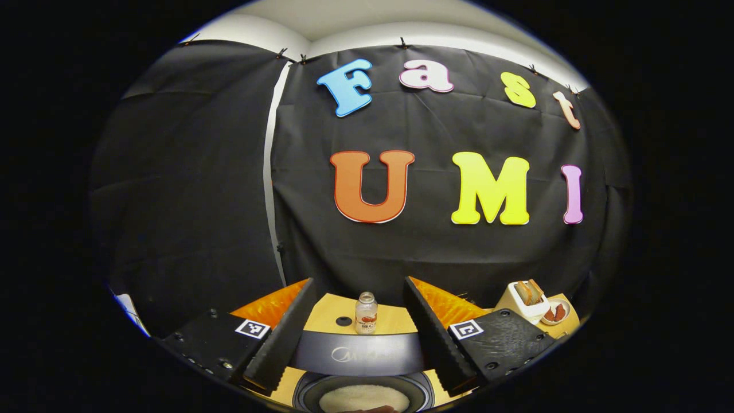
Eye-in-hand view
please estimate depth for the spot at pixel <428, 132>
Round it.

approximately 0.55 m

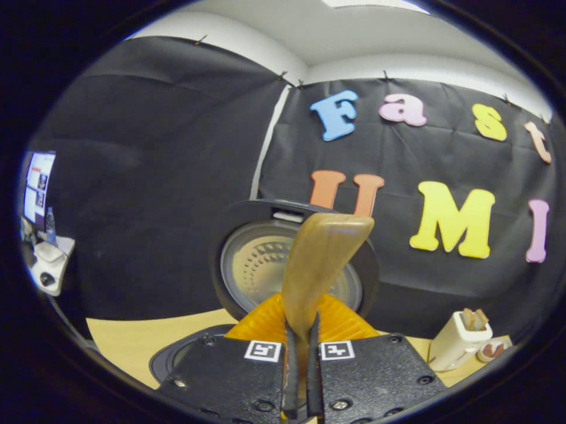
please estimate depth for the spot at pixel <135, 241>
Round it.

approximately 0.66 m

